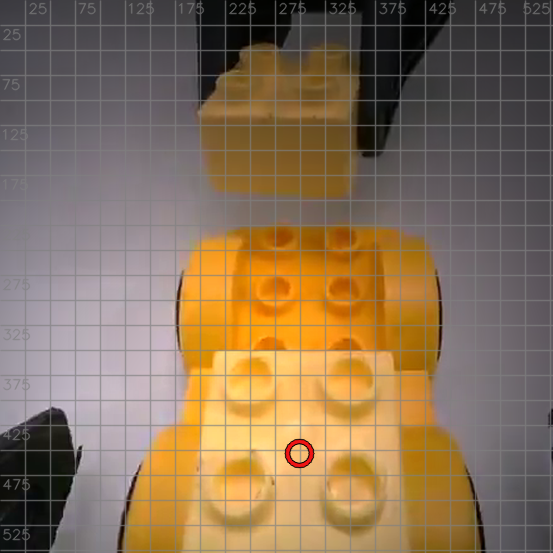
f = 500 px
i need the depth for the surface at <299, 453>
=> 7.6 cm
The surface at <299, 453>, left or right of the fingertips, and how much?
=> 0.2 cm to the left
